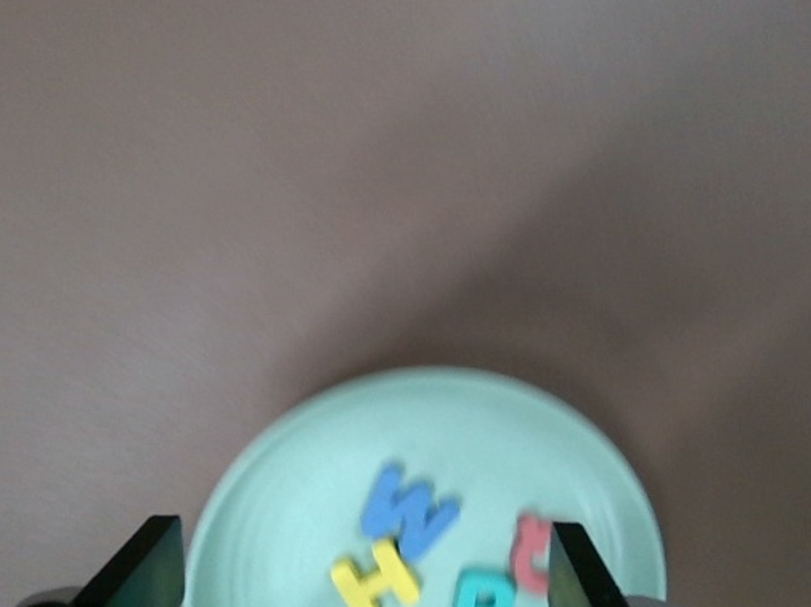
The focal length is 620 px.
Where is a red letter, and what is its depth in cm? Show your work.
Location: (532, 549)
Edges: (527, 589), (533, 514)
Size in the image = sqrt((533 - 527)^2 + (589 - 514)^2) = 75 px
Physical size ≈ 3.4 cm
Depth = focal length * physical size / size in the image = 620 * 3.4 / 75 = 28.1 cm
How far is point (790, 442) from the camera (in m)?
0.28
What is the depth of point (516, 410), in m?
0.26
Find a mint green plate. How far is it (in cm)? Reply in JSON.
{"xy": [273, 517], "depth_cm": 26.4}
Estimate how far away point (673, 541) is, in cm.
28.4
